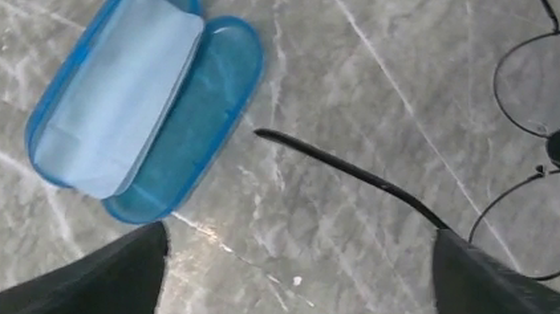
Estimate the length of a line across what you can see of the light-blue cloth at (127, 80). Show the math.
Real size ≈ 14.3 cm
Opposite edges: (70, 186), (169, 3)
Apparent size = √((169 − 70)² + (186 − 3)²) = 208 px
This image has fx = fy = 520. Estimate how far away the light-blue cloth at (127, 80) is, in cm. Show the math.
Depth = focal length × real size ÷ apparent size = 520 × 14.3 ÷ 208 = 35.8 cm
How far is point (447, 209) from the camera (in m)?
0.387
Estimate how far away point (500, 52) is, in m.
0.395
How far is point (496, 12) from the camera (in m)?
0.396
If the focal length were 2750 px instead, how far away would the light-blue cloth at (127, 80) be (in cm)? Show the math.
Depth = focal length × real size ÷ apparent size = 2750 × 14.3 ÷ 208 = 189.1 cm
